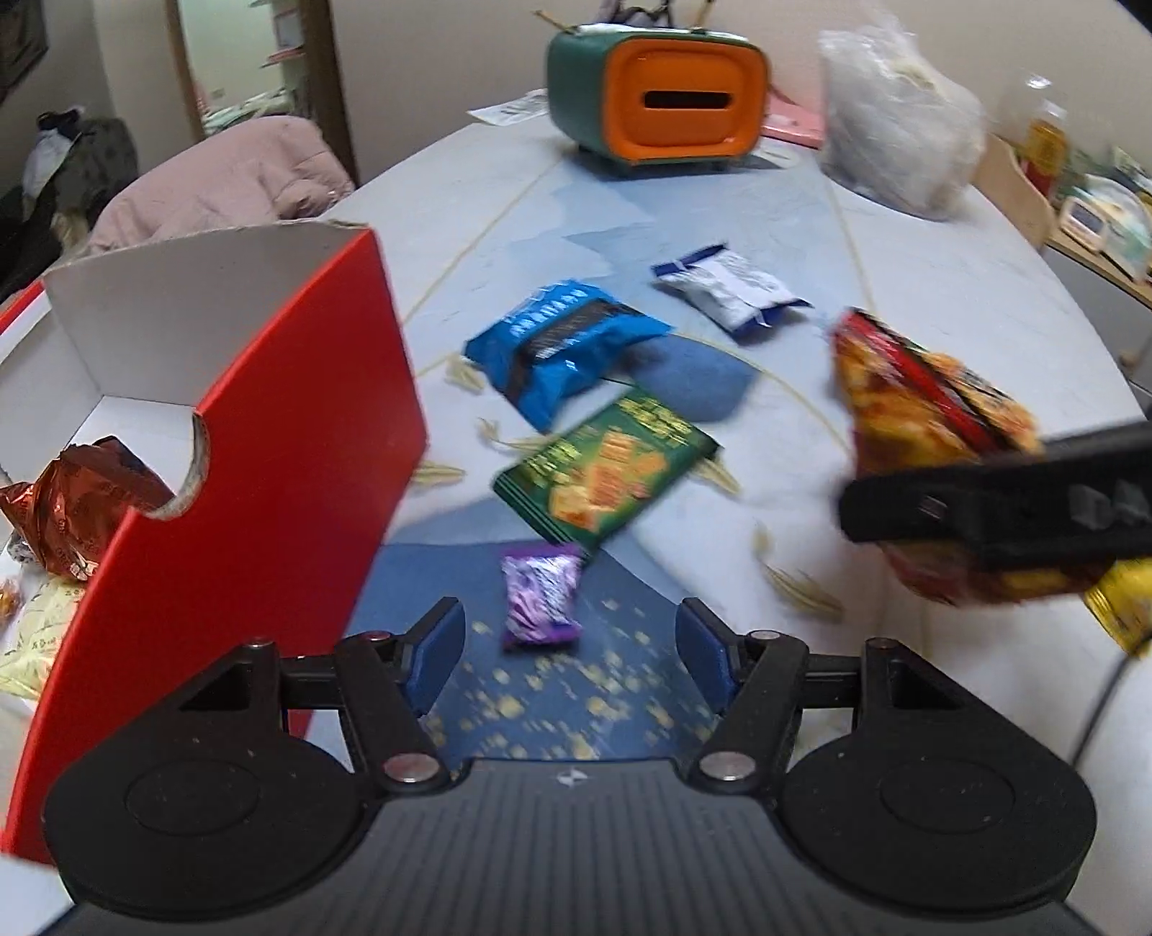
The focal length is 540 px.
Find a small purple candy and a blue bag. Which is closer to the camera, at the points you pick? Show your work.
Small purple candy: pixel (541, 601), depth ≈ 18.0 cm
Blue bag: pixel (562, 345), depth ≈ 24.0 cm
Depths: 18.0 < 24.0
Answer: small purple candy
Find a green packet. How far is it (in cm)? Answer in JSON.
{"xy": [605, 472], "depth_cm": 21.5}
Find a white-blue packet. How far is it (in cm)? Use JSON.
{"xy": [728, 287], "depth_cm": 29.6}
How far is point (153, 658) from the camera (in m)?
0.090
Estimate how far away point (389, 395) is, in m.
0.193
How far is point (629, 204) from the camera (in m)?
0.408
